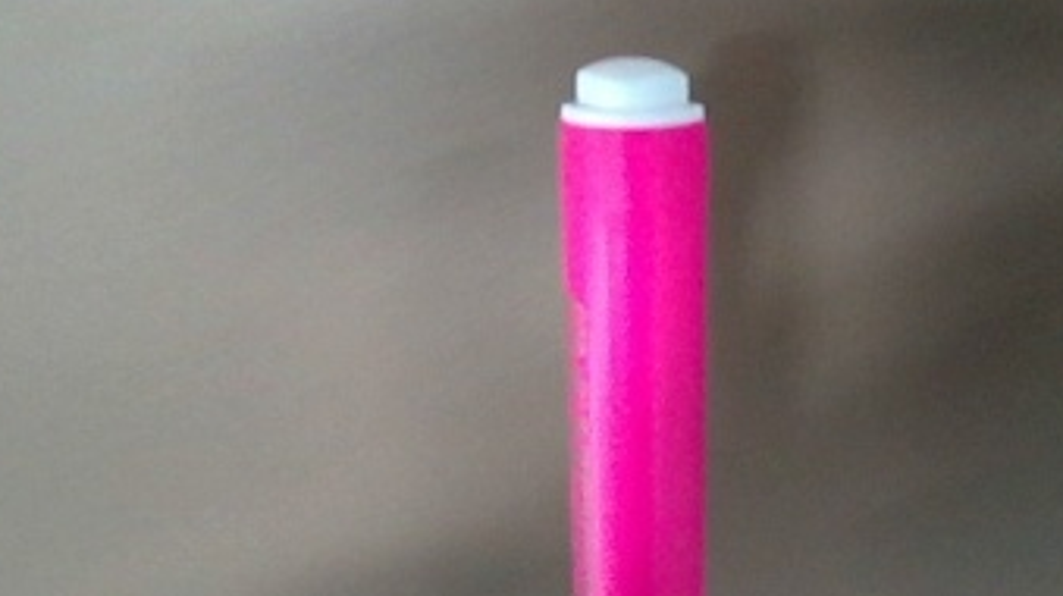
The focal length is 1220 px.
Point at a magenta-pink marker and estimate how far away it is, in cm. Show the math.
Location: (638, 475)
Endpoints: (572, 470), (703, 470)
Span in pixels = 703 - 572 = 131 px
Actual span ≈ 1.4 cm
Depth = focal length · actual span / span in pixels = 1220 · 1.4 / 131 = 13.0 cm
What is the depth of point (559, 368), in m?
0.17
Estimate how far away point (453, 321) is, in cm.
16.4
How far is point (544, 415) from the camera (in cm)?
17.0
